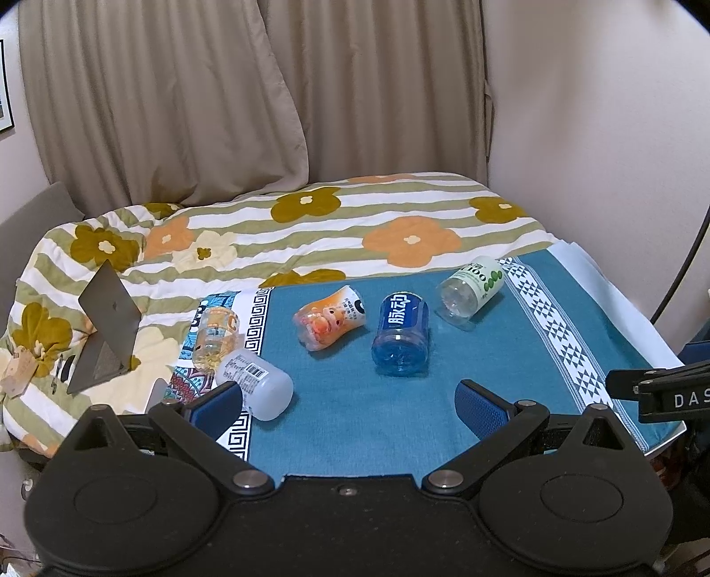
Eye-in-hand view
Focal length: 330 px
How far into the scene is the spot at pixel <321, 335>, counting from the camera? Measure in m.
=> 0.399
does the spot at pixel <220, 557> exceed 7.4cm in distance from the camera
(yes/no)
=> No.
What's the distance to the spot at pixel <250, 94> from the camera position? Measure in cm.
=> 110.8
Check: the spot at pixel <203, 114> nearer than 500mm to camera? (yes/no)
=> No.
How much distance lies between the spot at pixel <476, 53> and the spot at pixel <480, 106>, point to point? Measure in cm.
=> 26.9
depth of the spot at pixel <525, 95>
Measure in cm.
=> 96.8
